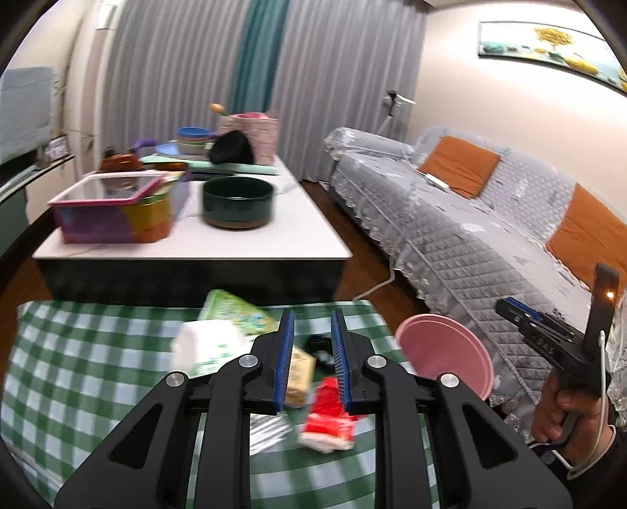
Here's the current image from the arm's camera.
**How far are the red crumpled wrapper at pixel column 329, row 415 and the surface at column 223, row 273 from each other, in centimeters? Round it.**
Straight line: 24 cm.

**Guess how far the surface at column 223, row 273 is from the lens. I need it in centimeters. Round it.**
Close to 34 cm.

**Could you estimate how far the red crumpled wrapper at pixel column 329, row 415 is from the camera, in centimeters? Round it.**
Depth: 24 cm.

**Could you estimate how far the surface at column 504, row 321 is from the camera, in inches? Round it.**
Estimated at 21 in.

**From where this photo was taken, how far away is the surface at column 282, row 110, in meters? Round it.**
I'd say 1.80 m.

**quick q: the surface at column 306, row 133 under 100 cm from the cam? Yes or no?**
no

